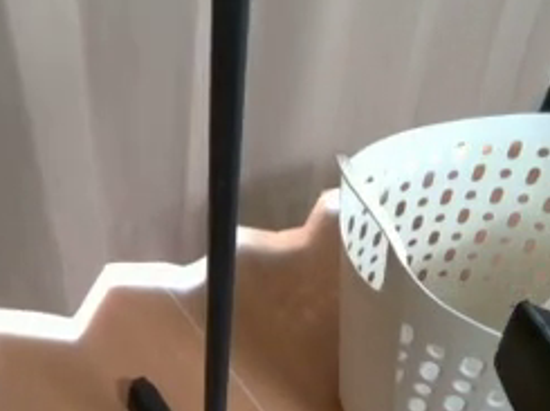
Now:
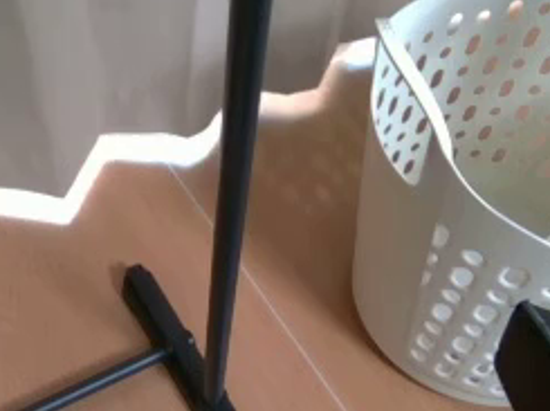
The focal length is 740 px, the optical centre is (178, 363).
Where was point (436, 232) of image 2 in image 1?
[402, 330]
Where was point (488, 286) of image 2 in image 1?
[453, 377]
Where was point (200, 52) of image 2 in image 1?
[192, 193]
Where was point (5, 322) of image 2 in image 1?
out of view
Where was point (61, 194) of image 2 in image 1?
[70, 314]
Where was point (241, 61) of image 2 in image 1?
[220, 182]
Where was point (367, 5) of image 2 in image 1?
[339, 154]
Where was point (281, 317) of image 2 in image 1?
out of view
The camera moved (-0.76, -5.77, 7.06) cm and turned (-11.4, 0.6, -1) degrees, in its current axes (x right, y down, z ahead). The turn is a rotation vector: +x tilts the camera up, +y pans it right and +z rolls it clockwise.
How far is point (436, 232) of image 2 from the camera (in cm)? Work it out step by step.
In image 1: (402, 330)
Lens distortion: small
With the camera's turn undone = (402, 330) rotated by (11.4, -0.6, 1) degrees = (402, 184)
Disparity in y = 184 - 232 = -48 px
Pixels from centre = 184 - 363 = -179 px
Depth = (focal length * move down - pixels from centre * move ahead) / disparity = (740 * (-5.77) - (-179) * 7.06) / (-48) = (-4269.8 - (-1263.74)) / (-48) = -3006.06 / (-48) = 62.6 cm
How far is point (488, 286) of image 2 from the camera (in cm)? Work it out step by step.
In image 1: (453, 377)
Lens distortion: small
With the camera's turn undone = (453, 377) rotated by (11.4, -0.6, 1) degrees = (449, 233)
Disparity in y = 233 - 286 = -53 px
Pixels from centre = 233 - 363 = -130 px
Depth = (focal length * move down - pixels from centre * move ahead) / disparity = (740 * (-5.77) - (-130) * 7.06) / (-53) = (-4269.8 - (-917.8)) / (-53) = -3352 / (-53) = 63.2 cm
